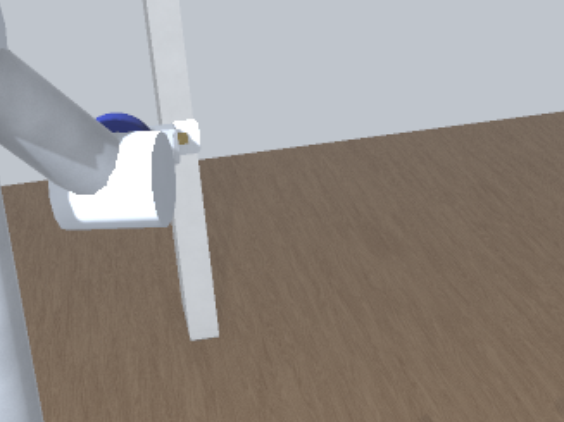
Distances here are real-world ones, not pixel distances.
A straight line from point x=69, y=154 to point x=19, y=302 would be 89 mm long.
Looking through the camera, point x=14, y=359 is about 700 mm away.
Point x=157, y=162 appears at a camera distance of 737 mm.
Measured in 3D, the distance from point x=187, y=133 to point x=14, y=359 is 286 mm.
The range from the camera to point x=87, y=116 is 716 mm.
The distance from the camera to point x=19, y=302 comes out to 704 mm.
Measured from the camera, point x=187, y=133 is 936 mm away.
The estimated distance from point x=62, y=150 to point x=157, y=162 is 62 mm.
